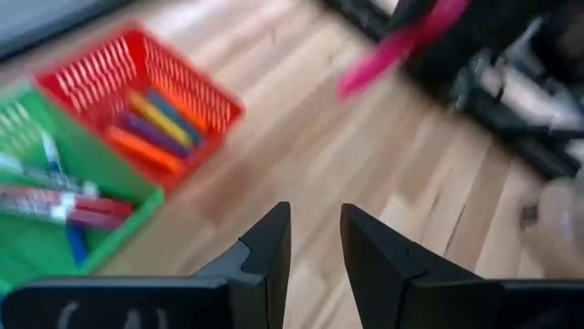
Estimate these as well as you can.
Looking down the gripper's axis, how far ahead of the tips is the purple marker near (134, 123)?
Still 205 mm.

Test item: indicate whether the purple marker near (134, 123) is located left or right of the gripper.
Hmm, left.

